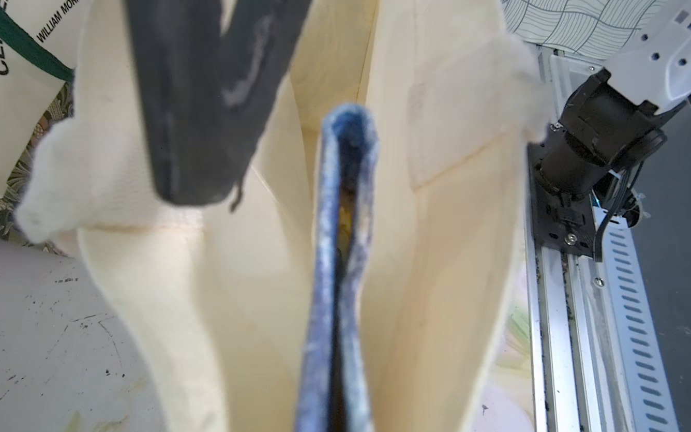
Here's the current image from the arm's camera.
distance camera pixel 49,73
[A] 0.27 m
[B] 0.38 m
[A] 0.27 m
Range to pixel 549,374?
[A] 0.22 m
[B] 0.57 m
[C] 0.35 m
[C] 0.35 m
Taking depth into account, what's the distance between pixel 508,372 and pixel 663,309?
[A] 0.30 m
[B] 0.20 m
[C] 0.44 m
[B] 0.20 m
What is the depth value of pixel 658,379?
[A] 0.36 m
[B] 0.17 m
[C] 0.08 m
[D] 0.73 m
[A] 0.36 m
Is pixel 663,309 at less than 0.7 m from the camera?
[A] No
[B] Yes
[B] Yes
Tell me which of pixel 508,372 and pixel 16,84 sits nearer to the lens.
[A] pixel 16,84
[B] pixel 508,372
[A] pixel 16,84
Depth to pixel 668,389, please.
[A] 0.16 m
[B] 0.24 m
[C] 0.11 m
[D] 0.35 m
[D] 0.35 m
